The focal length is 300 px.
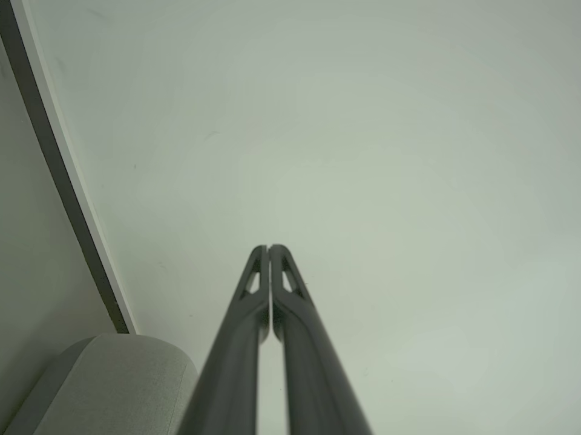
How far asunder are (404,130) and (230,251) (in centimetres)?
48.1

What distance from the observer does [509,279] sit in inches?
32.47

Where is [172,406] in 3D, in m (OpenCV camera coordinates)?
(-0.226, 0.366, 0.531)

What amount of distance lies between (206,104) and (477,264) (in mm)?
765

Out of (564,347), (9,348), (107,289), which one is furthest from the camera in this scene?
(564,347)

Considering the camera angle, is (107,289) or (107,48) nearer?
(107,48)

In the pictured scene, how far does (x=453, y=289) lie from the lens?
842 mm

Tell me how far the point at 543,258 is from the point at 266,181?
2.410 ft

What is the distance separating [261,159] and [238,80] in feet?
0.521

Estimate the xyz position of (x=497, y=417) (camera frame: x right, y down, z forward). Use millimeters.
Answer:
(856, 831, 1226)

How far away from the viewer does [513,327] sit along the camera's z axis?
0.933 meters

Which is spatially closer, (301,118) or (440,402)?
(301,118)

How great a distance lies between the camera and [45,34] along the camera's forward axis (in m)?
0.490

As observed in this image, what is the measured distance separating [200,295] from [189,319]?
0.119 m

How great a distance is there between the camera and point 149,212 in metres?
0.686

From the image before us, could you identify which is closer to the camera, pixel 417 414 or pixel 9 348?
pixel 9 348

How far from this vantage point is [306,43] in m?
0.530

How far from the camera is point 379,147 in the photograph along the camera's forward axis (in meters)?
0.629

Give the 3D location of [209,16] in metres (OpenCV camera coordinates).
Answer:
(-0.138, -0.345, 0.499)

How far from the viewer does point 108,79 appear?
1.759ft

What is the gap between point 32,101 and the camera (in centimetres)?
54.0

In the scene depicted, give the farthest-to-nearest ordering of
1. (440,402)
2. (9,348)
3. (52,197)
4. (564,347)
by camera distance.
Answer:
(440,402) > (564,347) > (52,197) > (9,348)

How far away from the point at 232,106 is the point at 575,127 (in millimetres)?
680
